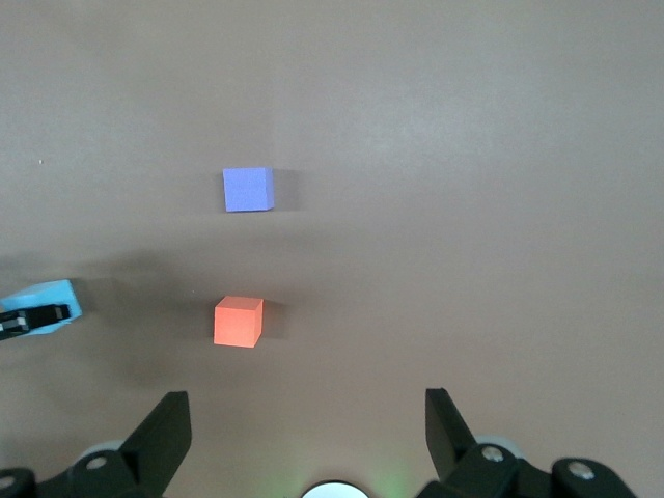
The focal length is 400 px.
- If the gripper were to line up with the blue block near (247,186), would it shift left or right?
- Left
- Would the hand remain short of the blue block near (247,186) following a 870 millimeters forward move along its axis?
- No
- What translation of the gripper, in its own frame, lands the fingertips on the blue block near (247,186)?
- Left: 108 millimeters / up: 103 millimeters / forward: 416 millimeters
